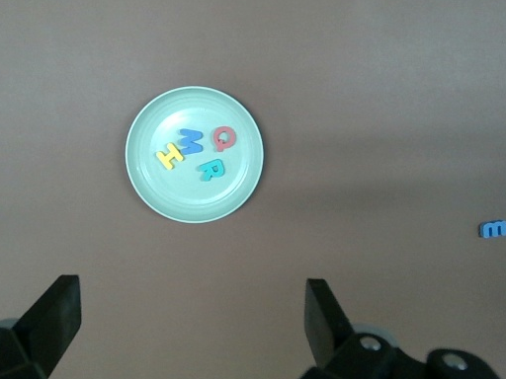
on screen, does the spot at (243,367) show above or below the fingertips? In the picture, the spot at (243,367) is below the fingertips.
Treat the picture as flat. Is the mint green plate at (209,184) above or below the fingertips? The mint green plate at (209,184) appears above the fingertips in the picture.
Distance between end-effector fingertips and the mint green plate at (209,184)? 41.3 cm in a straight line.
